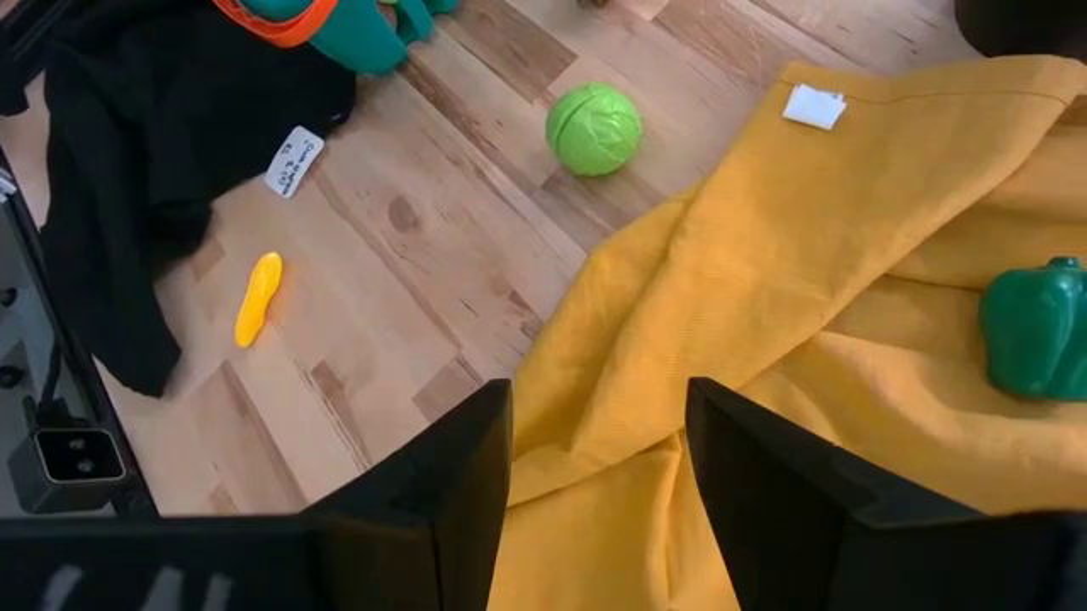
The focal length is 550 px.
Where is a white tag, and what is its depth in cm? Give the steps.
Location: (303, 145)
Opposite edges: (274, 191), (311, 132)
Size in pixels = √((311 - 274)² + (191 - 132)²) = 70 px
True size ≈ 5.1 cm
Distance = focal length · true size / size in pixels = 550 · 5.1 / 70 = 40.1 cm
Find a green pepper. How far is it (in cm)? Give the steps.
Location: (1036, 297)
Opposite edges: (1033, 269), (1033, 397)
Size in pixels = 397 - 269 = 128 px
True size ≈ 5.1 cm
Distance = focal length · true size / size in pixels = 550 · 5.1 / 128 = 21.9 cm
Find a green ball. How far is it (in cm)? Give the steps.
Location: (595, 121)
Opposite edges: (562, 96), (625, 160)
Size in pixels = √((625 - 562)² + (160 - 96)²) = 90 px
True size ≈ 4.9 cm
Distance = focal length · true size / size in pixels = 550 · 4.9 / 90 = 29.9 cm
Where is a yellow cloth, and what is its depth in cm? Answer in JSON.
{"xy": [790, 282], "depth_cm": 25.8}
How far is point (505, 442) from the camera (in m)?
0.095
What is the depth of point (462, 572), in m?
0.071
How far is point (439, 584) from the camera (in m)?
0.062
